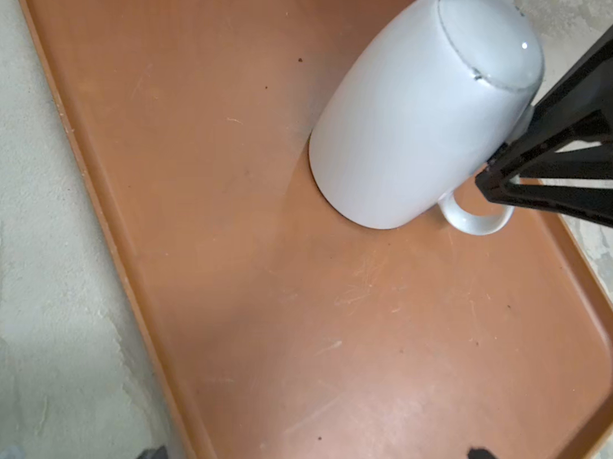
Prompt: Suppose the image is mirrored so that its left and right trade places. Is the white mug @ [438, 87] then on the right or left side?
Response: left

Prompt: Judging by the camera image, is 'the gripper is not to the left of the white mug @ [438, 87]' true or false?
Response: false

